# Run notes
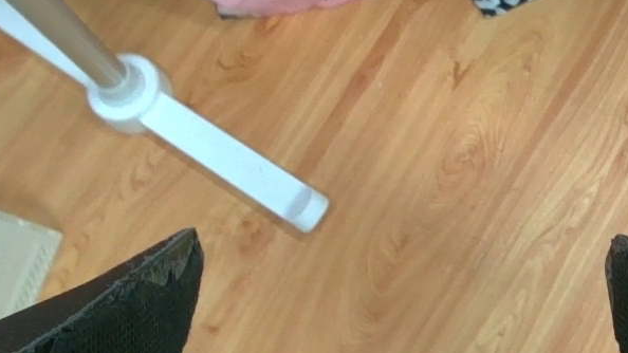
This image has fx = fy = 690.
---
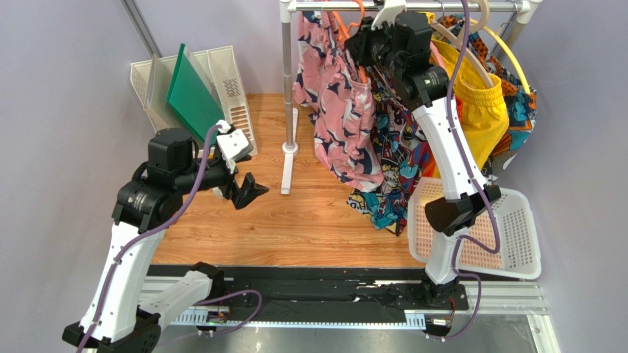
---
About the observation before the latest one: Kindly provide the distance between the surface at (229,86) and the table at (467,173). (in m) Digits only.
0.199
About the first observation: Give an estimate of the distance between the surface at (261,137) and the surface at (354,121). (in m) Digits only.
0.073
